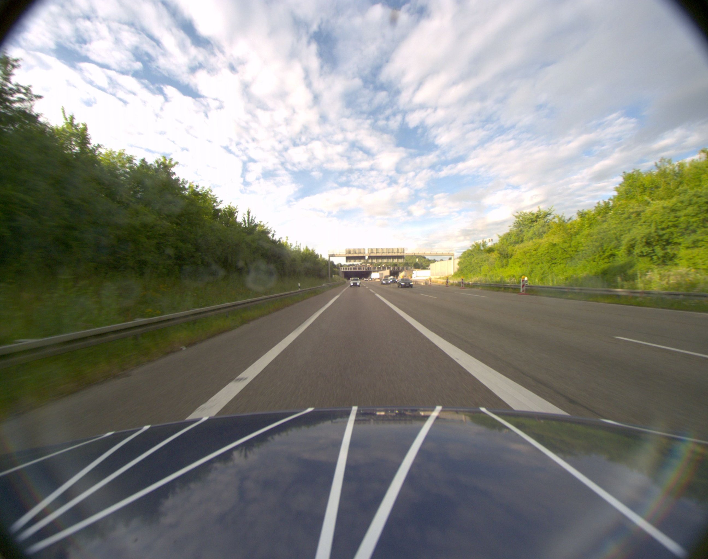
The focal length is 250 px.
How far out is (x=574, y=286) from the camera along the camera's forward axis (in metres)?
17.6

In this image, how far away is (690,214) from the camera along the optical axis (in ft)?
49.7

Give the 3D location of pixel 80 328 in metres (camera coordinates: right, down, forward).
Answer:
(-6.10, 1.02, 5.52)

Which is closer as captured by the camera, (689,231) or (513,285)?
(689,231)

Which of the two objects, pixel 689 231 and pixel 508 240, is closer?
pixel 689 231

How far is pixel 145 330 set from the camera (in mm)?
5544

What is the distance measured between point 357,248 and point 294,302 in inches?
1875

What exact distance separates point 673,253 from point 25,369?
29420mm

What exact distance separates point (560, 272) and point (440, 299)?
49.8 ft

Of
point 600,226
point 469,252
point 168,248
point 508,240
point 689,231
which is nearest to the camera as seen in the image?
point 168,248

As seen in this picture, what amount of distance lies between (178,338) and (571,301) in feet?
63.7

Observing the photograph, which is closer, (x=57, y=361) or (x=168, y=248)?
(x=57, y=361)

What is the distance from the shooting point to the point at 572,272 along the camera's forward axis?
21924 millimetres

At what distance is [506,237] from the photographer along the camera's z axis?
153ft

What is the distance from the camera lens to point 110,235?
9870 millimetres

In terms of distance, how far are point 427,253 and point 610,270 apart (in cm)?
4368

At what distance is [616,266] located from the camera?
18.6 metres

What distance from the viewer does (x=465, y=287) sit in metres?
31.3

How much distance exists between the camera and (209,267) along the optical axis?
50.4ft

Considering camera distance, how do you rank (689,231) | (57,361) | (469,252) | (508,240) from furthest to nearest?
(469,252), (508,240), (689,231), (57,361)

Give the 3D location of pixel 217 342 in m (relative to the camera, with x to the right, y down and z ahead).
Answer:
(-3.97, 1.71, 7.12)

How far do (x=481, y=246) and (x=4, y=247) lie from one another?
174ft

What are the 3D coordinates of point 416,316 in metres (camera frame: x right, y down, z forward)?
(2.49, 1.40, 10.09)
